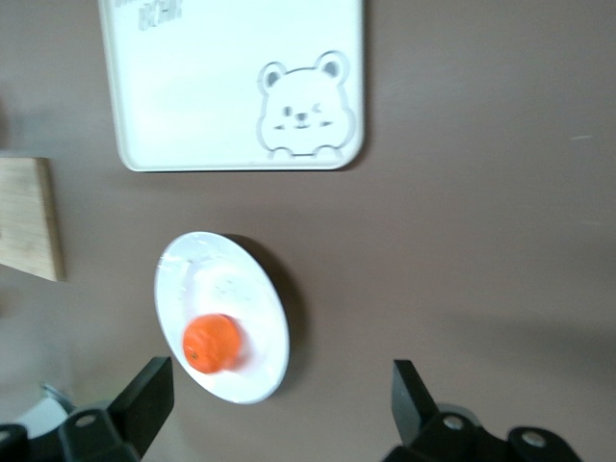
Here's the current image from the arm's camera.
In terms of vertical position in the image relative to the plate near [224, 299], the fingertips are further down.
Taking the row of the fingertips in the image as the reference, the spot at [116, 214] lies above it.
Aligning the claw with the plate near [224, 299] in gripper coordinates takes 100mm left and 67mm down.
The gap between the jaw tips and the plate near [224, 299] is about 347mm.
